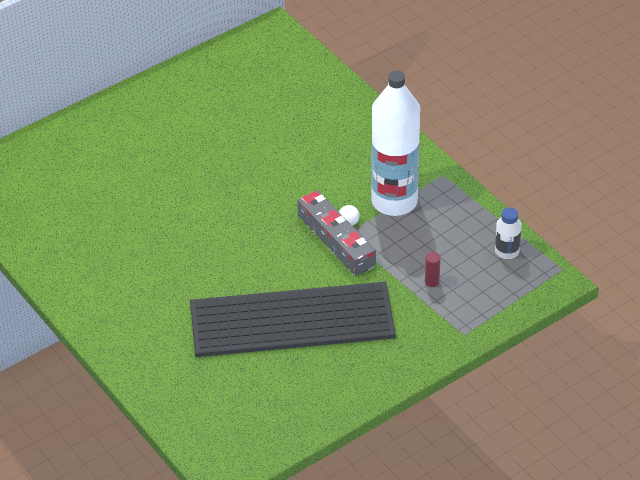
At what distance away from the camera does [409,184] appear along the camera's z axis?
3845 millimetres

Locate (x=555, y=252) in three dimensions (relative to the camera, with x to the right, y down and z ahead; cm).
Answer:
(43.6, 2.3, 382.1)

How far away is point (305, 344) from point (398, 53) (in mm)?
1684

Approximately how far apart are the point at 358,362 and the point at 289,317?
0.507 feet

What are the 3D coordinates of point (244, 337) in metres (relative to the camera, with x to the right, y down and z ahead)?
(-0.134, 0.173, 3.663)

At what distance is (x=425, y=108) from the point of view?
198.90 inches

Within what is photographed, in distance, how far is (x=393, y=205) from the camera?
3.873m

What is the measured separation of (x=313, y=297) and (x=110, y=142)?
23.12 inches

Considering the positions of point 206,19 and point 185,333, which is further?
point 206,19

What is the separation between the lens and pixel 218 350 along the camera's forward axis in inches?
143.60

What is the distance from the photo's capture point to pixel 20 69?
156.68 inches

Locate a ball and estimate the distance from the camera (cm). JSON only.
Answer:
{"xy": [350, 214], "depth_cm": 384.6}

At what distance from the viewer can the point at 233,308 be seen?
3.711m

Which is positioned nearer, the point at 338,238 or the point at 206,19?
the point at 338,238

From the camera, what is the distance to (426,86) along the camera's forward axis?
201.11 inches

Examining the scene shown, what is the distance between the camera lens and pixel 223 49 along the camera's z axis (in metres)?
4.234

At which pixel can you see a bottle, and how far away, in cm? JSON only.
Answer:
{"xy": [395, 148], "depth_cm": 376.7}

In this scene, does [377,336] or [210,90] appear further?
[210,90]

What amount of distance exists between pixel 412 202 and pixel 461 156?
1.065m
